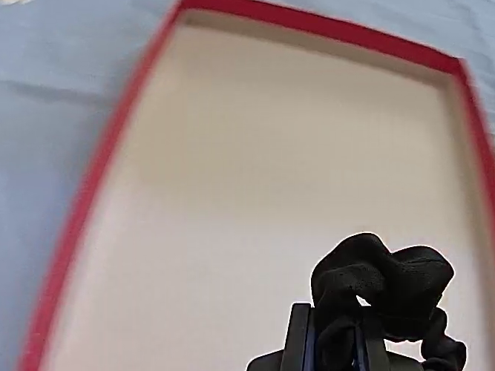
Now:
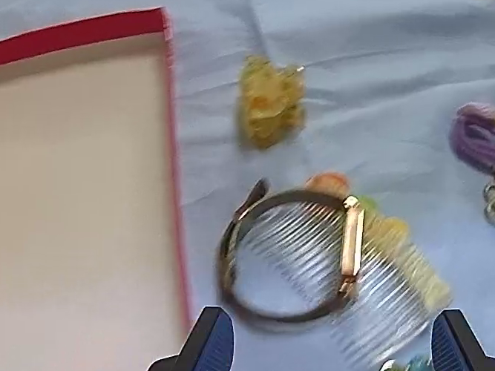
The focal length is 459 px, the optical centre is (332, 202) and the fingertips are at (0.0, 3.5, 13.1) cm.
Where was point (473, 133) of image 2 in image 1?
out of view
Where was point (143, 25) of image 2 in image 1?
[440, 64]
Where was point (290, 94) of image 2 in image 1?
out of view
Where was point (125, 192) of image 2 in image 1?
[434, 179]
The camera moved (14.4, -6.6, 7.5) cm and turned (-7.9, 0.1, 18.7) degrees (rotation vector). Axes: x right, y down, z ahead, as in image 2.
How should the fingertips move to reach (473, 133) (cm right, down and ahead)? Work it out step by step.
Same point in image 1: out of view, so can't triangulate
Depth ≈ 23.3 cm
Right of the camera ≈ 7.5 cm
Down from the camera ≈ -3.7 cm
From the fingertips = (right, down, depth) − fingertips = (7.5, -3.7, 23.3) − (0.0, 3.5, 13.1) = (7.5, -7.2, 10.2) cm
Would the fingertips close on that exact spot? no
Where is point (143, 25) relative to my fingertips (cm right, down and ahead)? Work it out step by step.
Same point in image 1: (440, 64)
Lens distortion: too large to triangulate
Depth ≈ 23.4 cm
Right of the camera ≈ -10.9 cm
Down from the camera ≈ -10.2 cm
From the fingertips = (right, down, depth) − fingertips = (-10.9, -10.2, 23.4) − (0.0, 3.5, 13.1) = (-10.9, -13.7, 10.3) cm
Would the fingertips close on that exact spot? no
